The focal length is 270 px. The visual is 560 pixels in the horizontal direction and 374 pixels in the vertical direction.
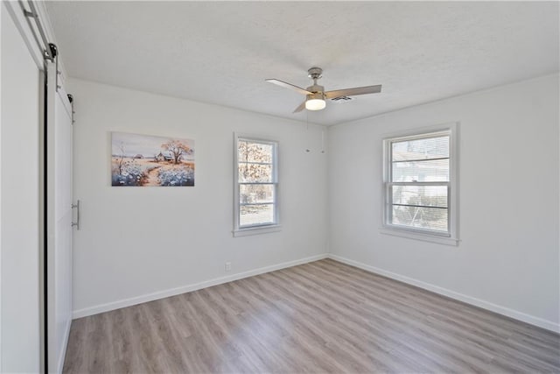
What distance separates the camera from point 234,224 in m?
4.07

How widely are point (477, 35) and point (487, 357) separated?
8.45ft

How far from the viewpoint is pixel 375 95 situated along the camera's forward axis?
342 cm

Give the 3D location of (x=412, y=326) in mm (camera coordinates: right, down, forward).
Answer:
(1349, 1416, 2781)

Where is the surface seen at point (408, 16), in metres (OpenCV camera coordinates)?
(0.85, -1.13, 1.80)

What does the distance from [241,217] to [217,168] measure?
2.87ft

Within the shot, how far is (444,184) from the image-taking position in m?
3.60

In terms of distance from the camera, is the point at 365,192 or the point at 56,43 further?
the point at 365,192

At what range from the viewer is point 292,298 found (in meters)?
3.46

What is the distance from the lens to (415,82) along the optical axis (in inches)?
117

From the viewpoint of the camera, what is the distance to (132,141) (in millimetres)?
3205

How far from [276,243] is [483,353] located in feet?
9.57

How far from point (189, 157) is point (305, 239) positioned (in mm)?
2536

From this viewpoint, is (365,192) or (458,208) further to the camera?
(365,192)

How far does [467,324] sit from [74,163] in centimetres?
444

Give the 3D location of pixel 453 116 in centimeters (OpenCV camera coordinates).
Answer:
(220, -90, 347)

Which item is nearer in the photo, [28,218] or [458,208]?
[28,218]

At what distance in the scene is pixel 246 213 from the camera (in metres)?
4.31

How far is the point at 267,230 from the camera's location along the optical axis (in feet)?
14.6

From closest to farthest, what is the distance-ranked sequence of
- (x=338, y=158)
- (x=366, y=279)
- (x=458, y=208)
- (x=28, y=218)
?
(x=28, y=218)
(x=458, y=208)
(x=366, y=279)
(x=338, y=158)

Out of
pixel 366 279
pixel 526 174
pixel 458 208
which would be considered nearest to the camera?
pixel 526 174

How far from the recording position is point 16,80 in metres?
1.29

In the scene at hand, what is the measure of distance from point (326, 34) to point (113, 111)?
2.50 m
